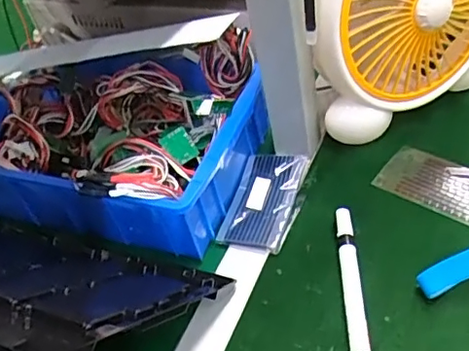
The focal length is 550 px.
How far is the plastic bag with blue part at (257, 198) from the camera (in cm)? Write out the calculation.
Edge pixels: (285, 155), (247, 246)
True size ≈ 9.6 cm
Apparent size = √((285 − 247)² + (246 − 155)²) = 99 px
Depth = focal length × true size ÷ apparent size = 550 × 9.6 ÷ 99 = 53.3 cm
